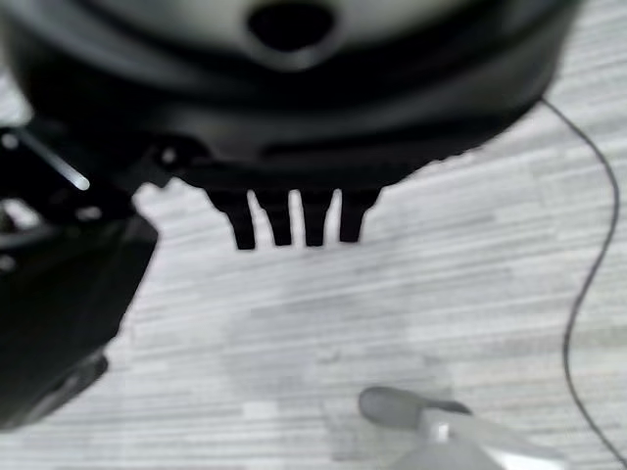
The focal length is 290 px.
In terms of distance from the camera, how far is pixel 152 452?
2.281 feet

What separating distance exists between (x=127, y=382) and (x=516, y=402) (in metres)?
0.863

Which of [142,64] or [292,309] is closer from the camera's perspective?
[142,64]

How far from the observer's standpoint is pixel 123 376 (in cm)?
76.7

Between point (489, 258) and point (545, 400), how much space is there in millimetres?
254

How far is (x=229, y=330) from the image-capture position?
2.259ft

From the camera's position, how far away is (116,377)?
778mm

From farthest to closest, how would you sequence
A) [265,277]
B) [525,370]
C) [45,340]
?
1. [265,277]
2. [525,370]
3. [45,340]

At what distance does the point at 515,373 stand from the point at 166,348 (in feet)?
2.460

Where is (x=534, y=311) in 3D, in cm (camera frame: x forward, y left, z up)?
(52.9, -39.9, -11.9)

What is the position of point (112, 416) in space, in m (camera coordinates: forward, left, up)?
(0.759, 0.508, -0.438)

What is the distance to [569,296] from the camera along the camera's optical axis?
52.0 centimetres

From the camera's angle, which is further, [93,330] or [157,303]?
[157,303]

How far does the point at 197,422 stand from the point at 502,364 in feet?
2.091

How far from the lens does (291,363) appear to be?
2.066 ft

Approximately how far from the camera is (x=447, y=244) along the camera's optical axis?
587mm

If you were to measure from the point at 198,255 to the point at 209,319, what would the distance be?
173 mm

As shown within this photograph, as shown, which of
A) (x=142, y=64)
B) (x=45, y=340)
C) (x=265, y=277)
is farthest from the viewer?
(x=265, y=277)

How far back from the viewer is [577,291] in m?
0.518

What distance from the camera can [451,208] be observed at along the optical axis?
23.57 inches

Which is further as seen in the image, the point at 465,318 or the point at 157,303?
the point at 157,303

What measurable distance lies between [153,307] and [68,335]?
80.3cm

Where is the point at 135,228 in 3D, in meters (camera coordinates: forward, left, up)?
(0.073, 0.043, 0.004)
